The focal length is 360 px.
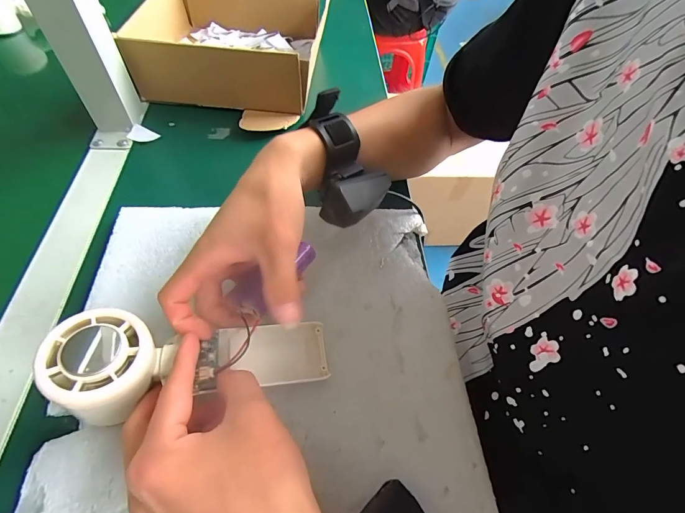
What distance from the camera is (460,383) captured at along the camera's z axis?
256 millimetres

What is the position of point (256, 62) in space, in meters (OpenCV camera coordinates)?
(-0.092, -0.207, 0.382)

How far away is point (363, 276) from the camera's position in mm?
304

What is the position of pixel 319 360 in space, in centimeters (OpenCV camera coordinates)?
(-1.6, 7.3, 25.2)

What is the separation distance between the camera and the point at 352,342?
27.0 centimetres

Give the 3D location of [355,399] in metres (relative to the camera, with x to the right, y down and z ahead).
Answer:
(0.009, 0.100, 0.249)

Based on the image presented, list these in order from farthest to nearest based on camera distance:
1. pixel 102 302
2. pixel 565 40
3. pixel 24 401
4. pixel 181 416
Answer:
pixel 102 302, pixel 24 401, pixel 565 40, pixel 181 416

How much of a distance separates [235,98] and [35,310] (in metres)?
0.29

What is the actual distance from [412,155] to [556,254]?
16.9cm

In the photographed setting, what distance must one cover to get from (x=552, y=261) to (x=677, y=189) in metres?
0.08

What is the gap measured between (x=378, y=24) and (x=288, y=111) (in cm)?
95.1

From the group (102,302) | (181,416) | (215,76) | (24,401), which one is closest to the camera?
(181,416)

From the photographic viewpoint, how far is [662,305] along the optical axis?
16.0 cm

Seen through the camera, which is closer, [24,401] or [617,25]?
[617,25]

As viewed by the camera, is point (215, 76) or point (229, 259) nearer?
point (229, 259)

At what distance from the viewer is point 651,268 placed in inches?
6.62

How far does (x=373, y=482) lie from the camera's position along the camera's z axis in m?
0.22

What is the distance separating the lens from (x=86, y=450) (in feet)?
0.71

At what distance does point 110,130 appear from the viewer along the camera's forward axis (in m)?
0.40

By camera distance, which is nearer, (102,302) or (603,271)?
(603,271)

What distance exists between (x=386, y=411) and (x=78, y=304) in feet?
0.83

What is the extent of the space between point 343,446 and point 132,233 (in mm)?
246

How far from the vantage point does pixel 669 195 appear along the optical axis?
0.523ft
